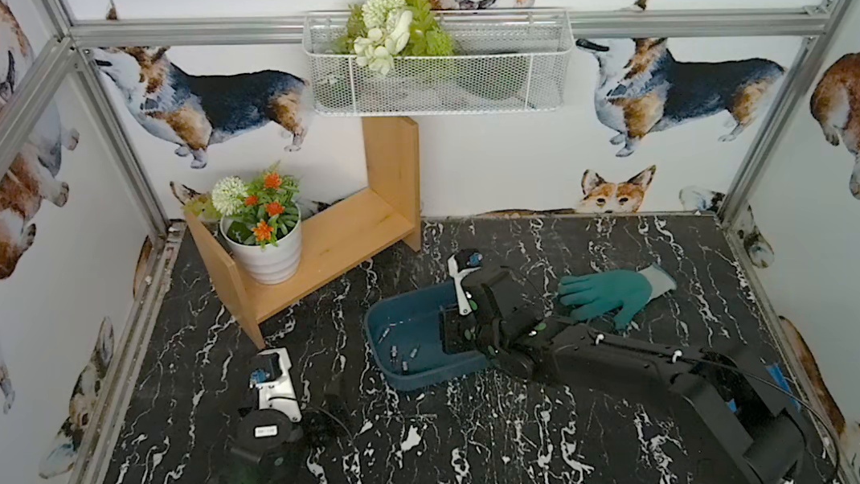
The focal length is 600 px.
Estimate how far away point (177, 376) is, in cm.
101.4
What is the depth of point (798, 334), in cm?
108.5
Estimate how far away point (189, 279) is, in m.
1.153
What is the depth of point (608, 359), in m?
0.620
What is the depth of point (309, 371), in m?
1.023
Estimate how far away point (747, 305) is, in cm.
110.4
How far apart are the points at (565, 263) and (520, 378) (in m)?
0.501
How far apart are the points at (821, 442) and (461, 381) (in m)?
0.564
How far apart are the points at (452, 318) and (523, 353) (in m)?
0.173
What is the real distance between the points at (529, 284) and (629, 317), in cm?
19.0
